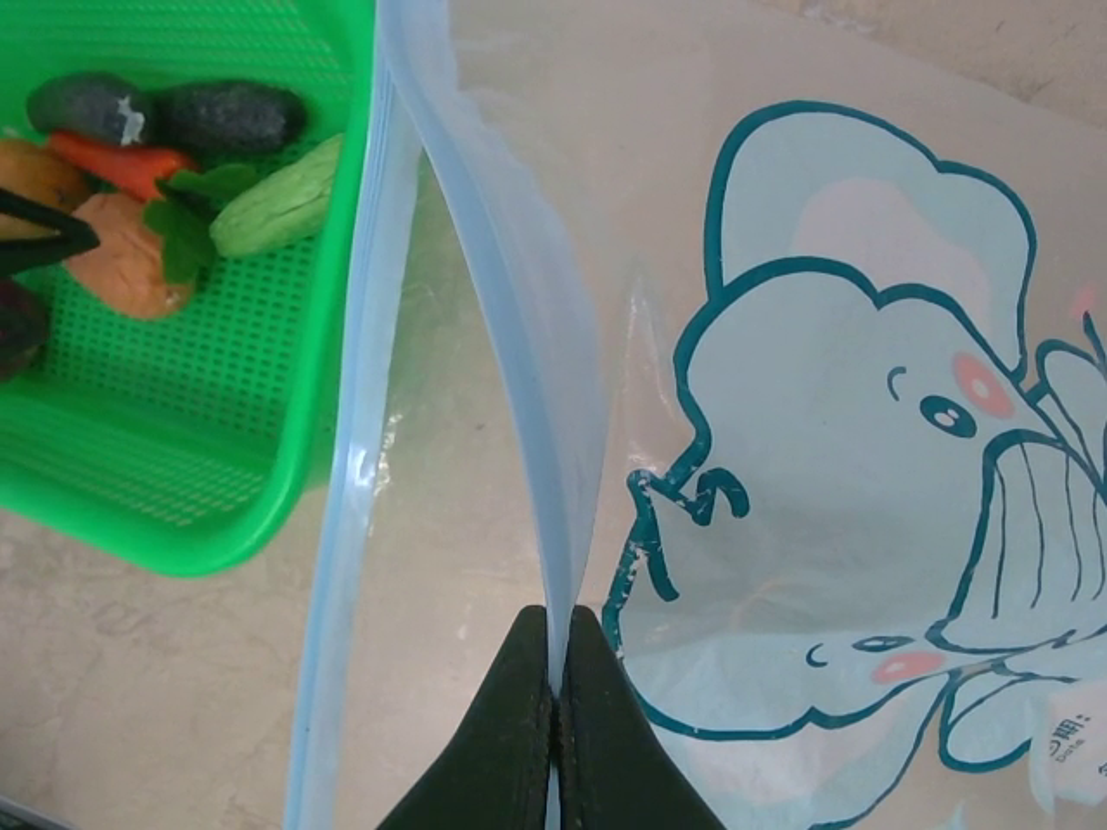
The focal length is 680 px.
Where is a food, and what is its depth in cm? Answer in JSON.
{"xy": [282, 208], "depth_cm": 34.4}
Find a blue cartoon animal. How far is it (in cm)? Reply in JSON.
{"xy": [862, 566], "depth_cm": 27.1}
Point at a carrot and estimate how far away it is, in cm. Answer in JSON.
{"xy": [132, 172], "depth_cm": 37.9}
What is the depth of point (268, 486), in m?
0.27
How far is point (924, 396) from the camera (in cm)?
26.6
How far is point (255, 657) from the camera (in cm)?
38.4
